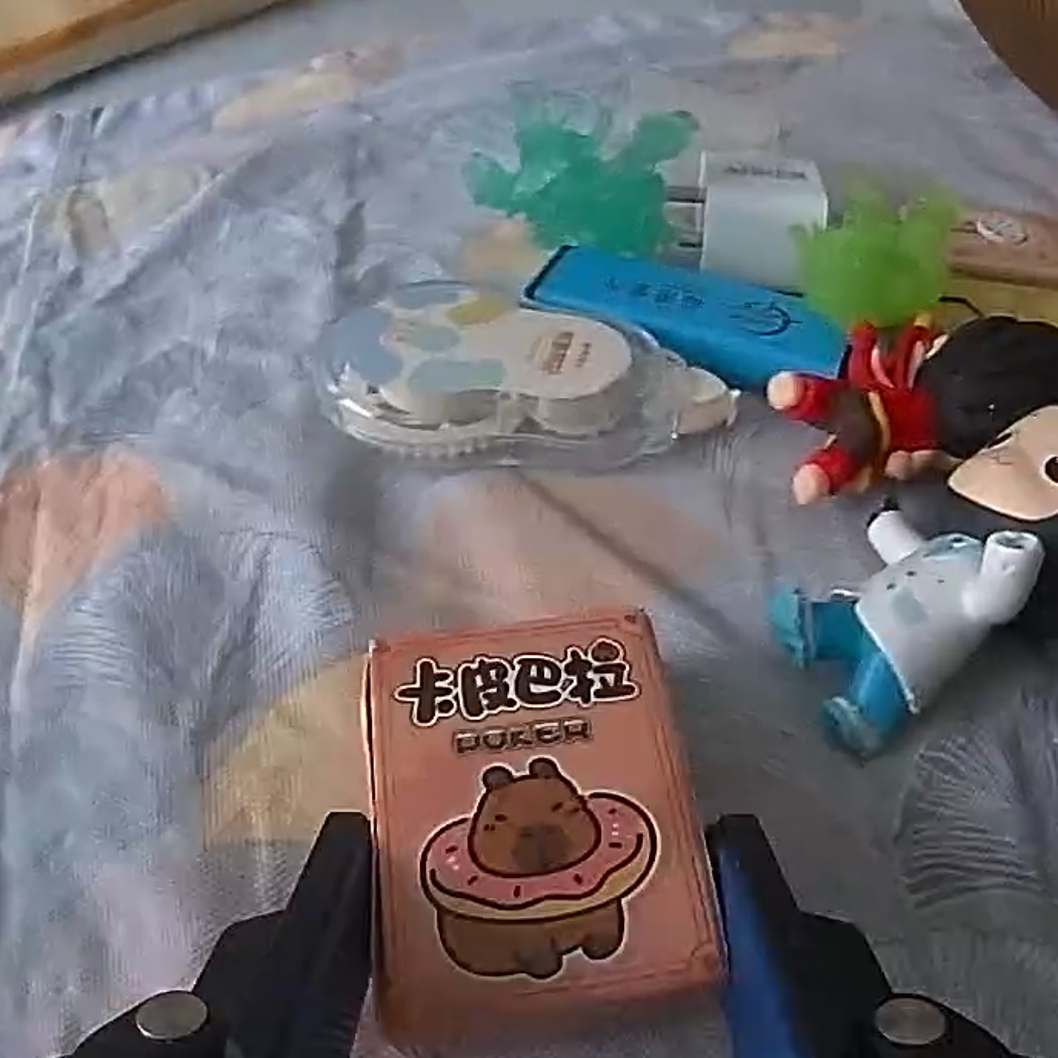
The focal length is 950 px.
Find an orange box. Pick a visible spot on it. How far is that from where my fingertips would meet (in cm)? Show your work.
Where the fingertips would meet: at (531, 843), depth ≈ 13.1 cm
Orange box: at (540, 849), depth ≈ 11.0 cm
Forward = object depth - fingertip depth = 11.0 - 13.1 = -2.1 cm
Right of the fingertips ≈ 0.1 cm
Down from the fingertips ≈ -0.5 cm
Distance = √(forward² + right² + down²) = √((-2.1)² + 0.1² + (-0.5)²) = 2.2 cm
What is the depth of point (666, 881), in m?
0.107
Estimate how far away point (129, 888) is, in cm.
12.5
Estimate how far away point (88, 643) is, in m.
0.152
